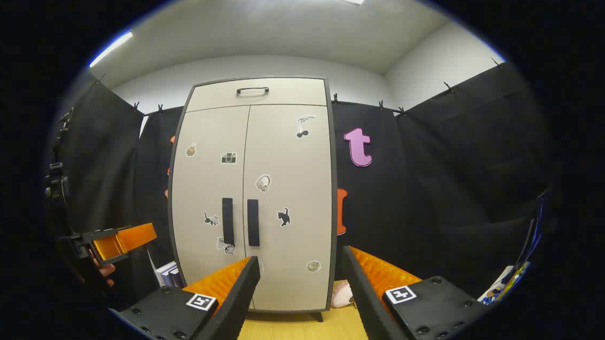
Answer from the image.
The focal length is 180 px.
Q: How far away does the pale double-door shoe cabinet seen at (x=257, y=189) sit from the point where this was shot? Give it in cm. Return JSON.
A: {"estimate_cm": 49.2}
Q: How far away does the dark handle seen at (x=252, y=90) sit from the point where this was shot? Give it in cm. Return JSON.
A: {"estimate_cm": 56.7}
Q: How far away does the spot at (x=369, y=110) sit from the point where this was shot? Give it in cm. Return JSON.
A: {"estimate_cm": 112.3}
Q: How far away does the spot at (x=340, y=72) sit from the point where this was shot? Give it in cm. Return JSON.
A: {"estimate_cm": 172.6}
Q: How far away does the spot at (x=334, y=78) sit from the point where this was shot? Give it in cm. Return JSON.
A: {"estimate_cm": 170.0}
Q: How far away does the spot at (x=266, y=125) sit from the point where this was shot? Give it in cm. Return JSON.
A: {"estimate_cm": 53.6}
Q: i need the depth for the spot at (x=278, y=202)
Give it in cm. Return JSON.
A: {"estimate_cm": 49.1}
